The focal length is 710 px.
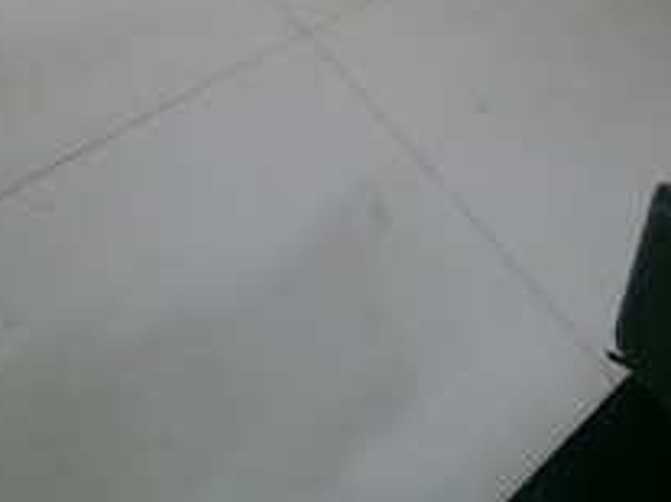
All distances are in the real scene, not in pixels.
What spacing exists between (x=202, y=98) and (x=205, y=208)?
0.03 metres

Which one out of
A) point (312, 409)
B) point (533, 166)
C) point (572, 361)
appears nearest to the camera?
point (312, 409)

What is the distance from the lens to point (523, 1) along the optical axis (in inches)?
8.22

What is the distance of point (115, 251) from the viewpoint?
139mm

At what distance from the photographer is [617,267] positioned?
0.18 m

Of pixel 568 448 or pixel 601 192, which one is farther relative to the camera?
pixel 601 192

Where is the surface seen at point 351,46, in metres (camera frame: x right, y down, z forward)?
(0.003, -0.052, 0.182)

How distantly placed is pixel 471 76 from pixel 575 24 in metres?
0.04

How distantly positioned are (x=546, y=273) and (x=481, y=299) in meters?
0.02

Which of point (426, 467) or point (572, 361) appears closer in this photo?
point (426, 467)

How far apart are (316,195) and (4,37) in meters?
0.08

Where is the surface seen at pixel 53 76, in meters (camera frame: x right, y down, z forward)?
(-0.063, -0.039, 0.151)

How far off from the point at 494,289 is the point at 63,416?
9.7 cm

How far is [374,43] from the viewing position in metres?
0.18

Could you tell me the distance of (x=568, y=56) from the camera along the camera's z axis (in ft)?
0.67

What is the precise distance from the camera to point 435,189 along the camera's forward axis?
172 mm

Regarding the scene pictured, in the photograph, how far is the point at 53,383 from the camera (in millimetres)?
124

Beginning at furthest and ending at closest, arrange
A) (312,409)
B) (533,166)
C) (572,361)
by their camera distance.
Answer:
(533,166)
(572,361)
(312,409)

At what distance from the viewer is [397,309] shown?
0.508ft

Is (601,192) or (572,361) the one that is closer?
(572,361)

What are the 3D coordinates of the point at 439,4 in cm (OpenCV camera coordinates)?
(2.7, -6.6, 19.8)

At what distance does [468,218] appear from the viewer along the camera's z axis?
0.17m

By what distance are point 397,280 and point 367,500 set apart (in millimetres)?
47
